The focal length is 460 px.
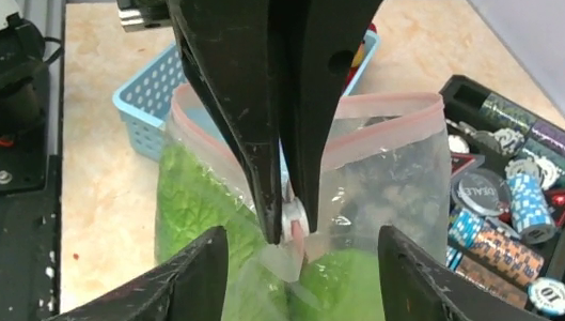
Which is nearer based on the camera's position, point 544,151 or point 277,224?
point 277,224

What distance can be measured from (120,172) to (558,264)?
48.0cm

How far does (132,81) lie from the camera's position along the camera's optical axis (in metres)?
0.501

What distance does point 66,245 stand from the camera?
468 millimetres

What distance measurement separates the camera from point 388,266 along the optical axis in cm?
13.0

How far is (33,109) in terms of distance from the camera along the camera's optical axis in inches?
20.88

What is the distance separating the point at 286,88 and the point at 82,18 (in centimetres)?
65.9

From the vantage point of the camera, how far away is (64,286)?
0.441m

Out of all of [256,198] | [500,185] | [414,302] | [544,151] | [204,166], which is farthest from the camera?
[544,151]

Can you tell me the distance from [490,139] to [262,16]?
0.517 m

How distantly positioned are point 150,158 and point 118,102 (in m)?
0.088

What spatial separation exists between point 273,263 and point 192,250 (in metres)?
0.090

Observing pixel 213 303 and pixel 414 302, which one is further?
pixel 213 303

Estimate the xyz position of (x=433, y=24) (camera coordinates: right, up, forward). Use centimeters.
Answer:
(27.0, 24.3, 81.4)

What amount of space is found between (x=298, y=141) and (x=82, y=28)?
63.9 centimetres

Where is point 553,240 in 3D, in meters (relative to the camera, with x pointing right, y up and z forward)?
(0.290, -0.085, 0.469)

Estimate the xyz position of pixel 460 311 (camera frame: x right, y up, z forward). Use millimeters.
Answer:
(32, -27, 79)

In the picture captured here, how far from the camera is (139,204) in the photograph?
50.7 cm

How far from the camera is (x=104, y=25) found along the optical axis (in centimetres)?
69.6

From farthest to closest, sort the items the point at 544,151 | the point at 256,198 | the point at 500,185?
the point at 544,151
the point at 500,185
the point at 256,198

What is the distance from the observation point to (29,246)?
1.507 feet

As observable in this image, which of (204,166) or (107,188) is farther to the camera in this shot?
(107,188)

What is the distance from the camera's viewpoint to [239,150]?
0.152 m
